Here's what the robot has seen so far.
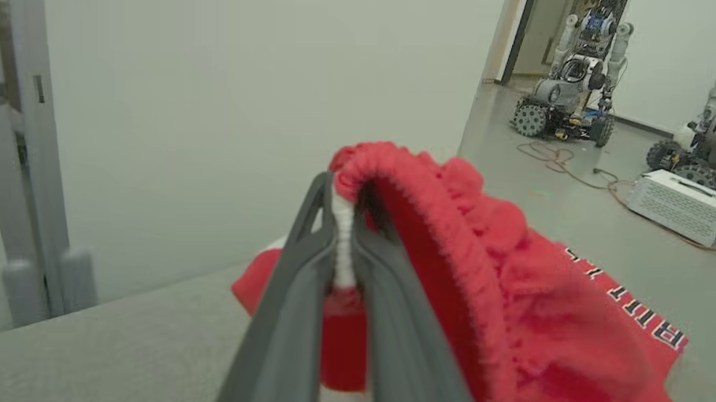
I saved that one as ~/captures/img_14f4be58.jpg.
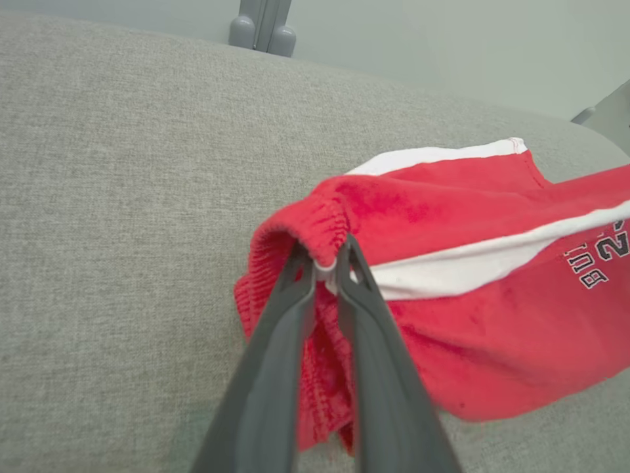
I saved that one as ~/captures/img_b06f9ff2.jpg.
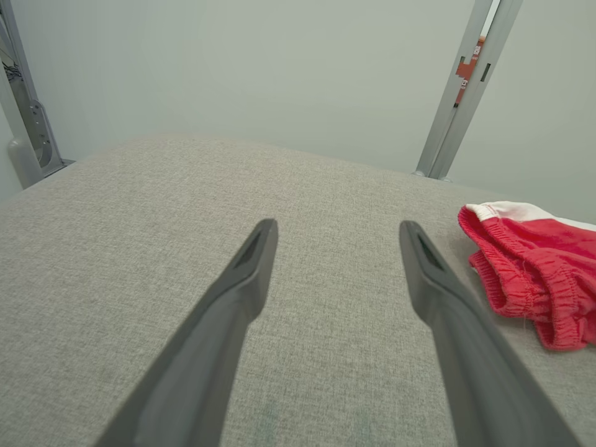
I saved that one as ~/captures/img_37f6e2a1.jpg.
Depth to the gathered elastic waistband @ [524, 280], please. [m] Roughly 0.194m
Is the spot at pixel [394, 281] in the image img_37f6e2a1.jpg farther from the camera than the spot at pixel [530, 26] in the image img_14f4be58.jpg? No
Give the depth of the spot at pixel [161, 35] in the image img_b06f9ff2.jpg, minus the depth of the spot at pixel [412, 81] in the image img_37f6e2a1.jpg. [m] -0.376m
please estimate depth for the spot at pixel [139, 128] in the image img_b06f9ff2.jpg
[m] Roughly 0.173m
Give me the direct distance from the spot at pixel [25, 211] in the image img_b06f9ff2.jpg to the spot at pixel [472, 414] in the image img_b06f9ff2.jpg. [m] Roughly 0.226m
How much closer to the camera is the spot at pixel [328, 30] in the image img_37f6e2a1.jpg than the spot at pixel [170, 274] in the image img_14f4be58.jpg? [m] 0.093m
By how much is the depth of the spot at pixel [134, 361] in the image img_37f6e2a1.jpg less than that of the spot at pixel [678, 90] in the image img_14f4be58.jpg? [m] 2.874m
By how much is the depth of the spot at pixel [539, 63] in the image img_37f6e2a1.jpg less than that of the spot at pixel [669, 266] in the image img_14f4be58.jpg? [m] 0.892m
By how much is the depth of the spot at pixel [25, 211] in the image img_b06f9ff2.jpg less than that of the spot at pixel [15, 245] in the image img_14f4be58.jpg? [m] 0.358m
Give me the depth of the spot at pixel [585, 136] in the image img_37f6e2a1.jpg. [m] Roughly 0.585m
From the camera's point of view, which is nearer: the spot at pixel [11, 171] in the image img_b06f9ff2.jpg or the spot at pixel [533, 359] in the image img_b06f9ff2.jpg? The spot at pixel [11, 171] in the image img_b06f9ff2.jpg
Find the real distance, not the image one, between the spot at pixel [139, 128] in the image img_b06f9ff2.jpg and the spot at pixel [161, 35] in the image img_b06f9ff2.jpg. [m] Roughly 0.106m
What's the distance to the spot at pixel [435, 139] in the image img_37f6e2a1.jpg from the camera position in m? Roughly 0.662m
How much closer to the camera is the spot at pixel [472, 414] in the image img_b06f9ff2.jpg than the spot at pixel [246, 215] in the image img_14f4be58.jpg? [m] 0.573m
